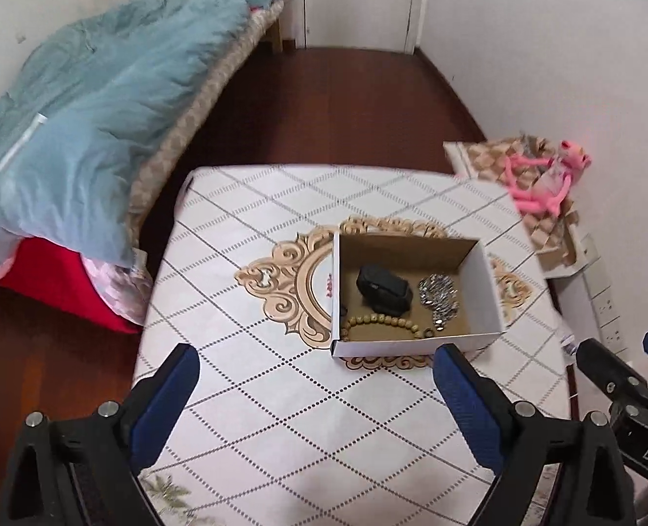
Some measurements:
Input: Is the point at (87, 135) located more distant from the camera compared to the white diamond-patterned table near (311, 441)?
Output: Yes
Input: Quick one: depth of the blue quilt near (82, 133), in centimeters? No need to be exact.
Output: 32
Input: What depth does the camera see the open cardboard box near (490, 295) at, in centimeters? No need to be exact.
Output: 30
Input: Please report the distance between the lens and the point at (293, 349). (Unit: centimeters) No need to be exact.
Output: 33
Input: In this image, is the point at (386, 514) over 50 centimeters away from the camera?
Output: No
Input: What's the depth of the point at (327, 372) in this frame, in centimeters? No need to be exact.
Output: 31
